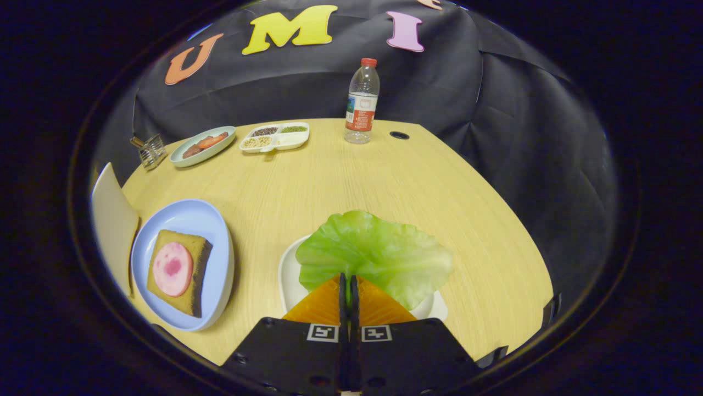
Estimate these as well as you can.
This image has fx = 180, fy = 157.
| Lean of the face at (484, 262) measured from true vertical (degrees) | 90 |
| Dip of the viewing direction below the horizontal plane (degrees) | 45 |
